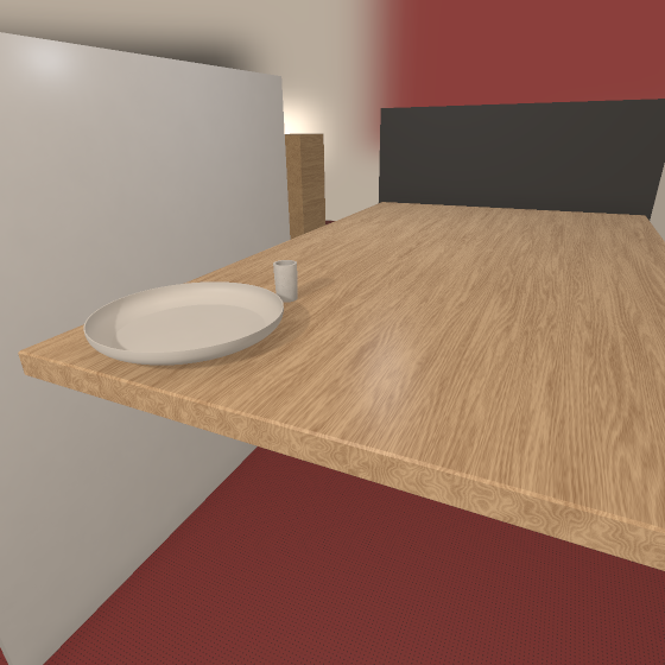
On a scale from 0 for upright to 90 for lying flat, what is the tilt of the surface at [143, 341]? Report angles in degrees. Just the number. 90
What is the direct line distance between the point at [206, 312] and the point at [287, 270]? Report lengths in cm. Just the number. 11
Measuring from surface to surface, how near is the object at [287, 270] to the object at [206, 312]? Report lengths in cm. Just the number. 3
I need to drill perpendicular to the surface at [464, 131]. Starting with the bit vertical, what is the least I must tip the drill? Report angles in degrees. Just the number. 90
